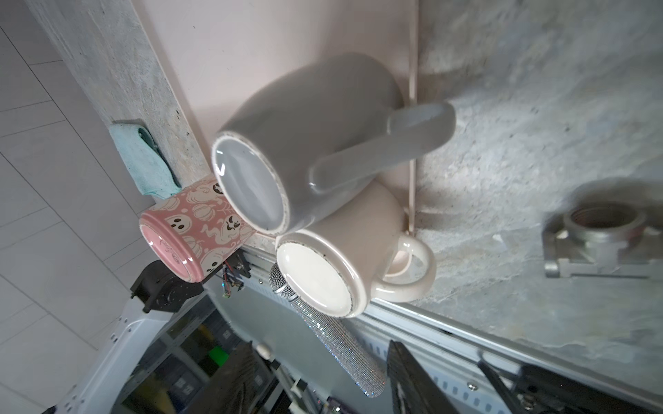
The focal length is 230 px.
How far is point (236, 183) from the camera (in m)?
0.113
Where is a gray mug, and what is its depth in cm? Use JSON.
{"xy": [325, 127], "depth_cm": 10.5}
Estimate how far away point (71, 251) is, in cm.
55.5
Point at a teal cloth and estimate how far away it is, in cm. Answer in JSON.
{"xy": [148, 168], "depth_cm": 46.6}
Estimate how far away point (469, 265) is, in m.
0.186
